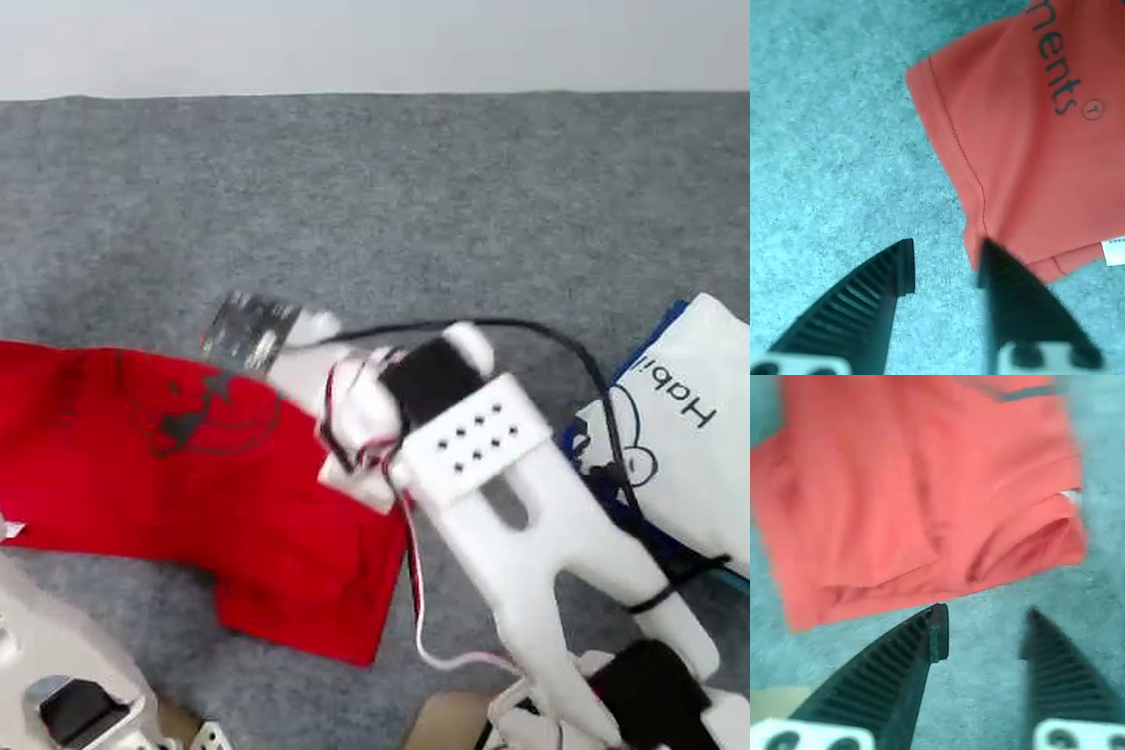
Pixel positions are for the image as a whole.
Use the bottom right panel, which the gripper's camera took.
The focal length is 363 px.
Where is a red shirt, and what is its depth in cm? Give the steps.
Location: (910, 492)
Edge pixels: (750, 504), (1073, 437)
Apparent size = sqrt((1073 - 750)^2 + (504 - 437)^2) = 330 px
Physical size ≈ 18.6 cm
Distance from the camera = focal length * physical size / apparent size = 363 * 18.6 / 330 = 20.5 cm
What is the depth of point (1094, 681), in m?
0.091
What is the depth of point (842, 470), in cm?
20.4
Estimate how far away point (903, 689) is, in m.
0.092
